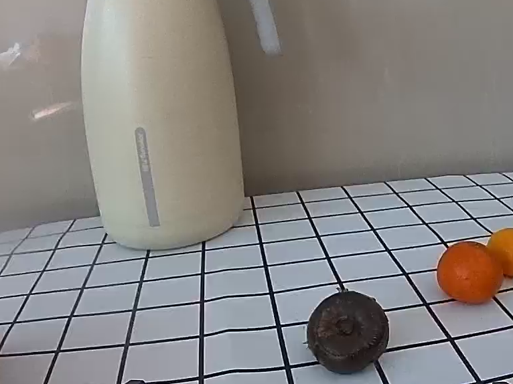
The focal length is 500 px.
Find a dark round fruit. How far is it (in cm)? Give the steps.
Position in the image: (347, 324)
Edge pixels: (314, 355), (380, 307)
Apparent span = √((380 − 314)² + (355 − 307)²) = 82 px
Physical span ≈ 4.3 cm
Depth = focal length × physical span ÷ apparent span = 500 × 4.3 ÷ 82 = 26.2 cm
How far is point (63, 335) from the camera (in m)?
0.30
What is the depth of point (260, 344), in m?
0.29
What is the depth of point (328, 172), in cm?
54.2
